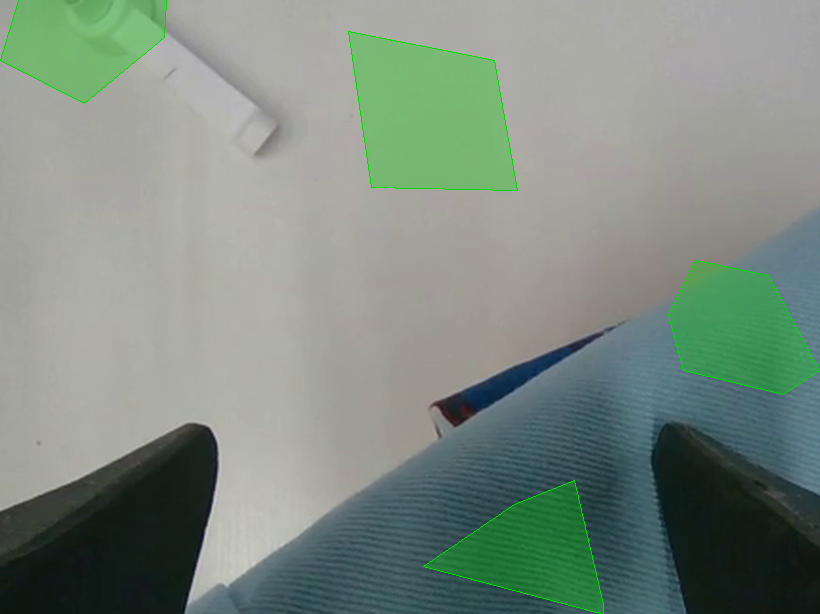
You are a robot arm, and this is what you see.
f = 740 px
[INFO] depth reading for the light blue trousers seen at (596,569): 14.6 cm
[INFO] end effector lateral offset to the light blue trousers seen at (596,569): right 3.2 cm
